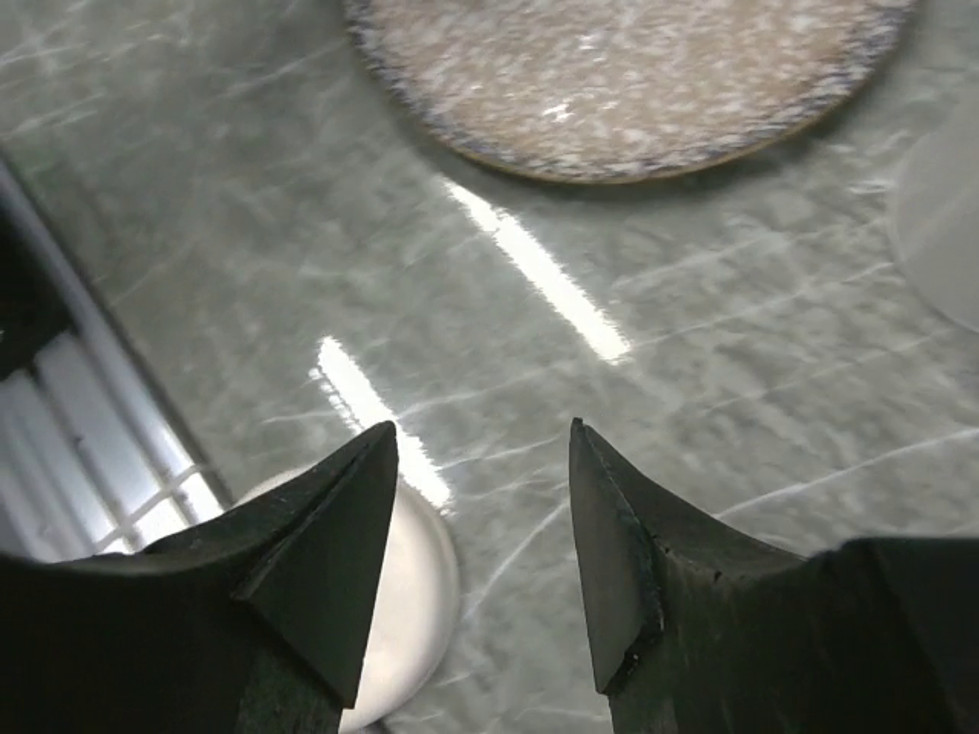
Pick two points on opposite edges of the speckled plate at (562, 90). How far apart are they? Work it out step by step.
Physical size ≈ 19.9 cm
Edge pixels: (392, 91), (852, 91)
Size in pixels = 852 − 392 = 460 px
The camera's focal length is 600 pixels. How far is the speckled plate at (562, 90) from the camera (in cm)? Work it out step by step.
Distance from the camera = focal length × physical size / size in pixels = 600 × 19.9 / 460 = 26.0 cm
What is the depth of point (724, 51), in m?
0.271
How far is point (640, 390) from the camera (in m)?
0.259
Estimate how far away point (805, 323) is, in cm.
25.3
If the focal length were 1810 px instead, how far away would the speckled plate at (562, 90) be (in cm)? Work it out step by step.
Distance from the camera = focal length × physical size / size in pixels = 1810 × 19.9 / 460 = 78.3 cm
